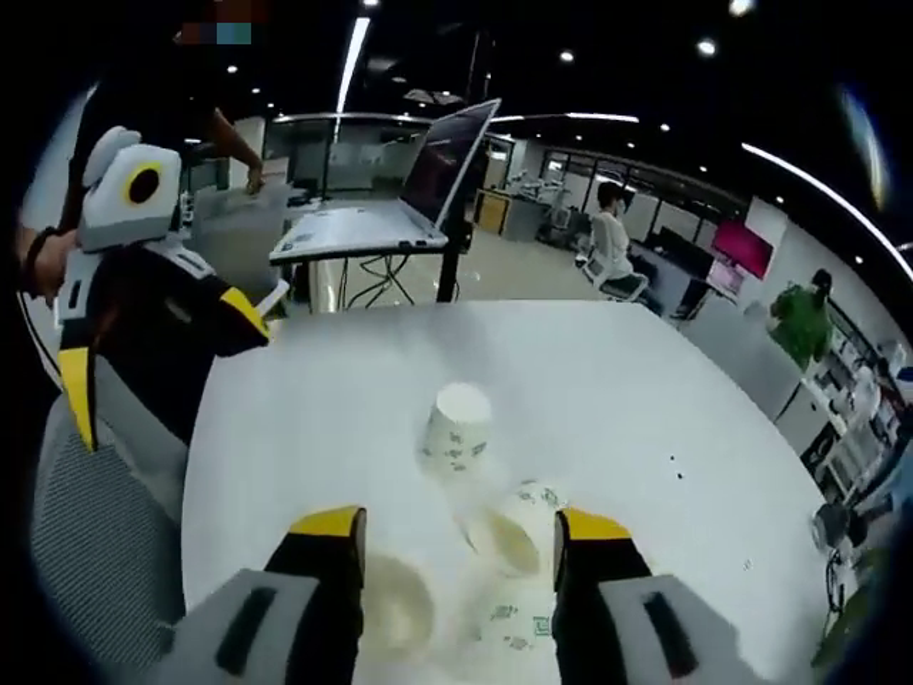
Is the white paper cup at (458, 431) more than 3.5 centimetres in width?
yes

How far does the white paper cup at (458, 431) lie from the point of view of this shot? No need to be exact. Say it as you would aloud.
twenty-five centimetres

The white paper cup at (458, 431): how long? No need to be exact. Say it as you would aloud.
nine centimetres

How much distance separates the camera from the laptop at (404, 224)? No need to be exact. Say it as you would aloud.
forty-nine centimetres

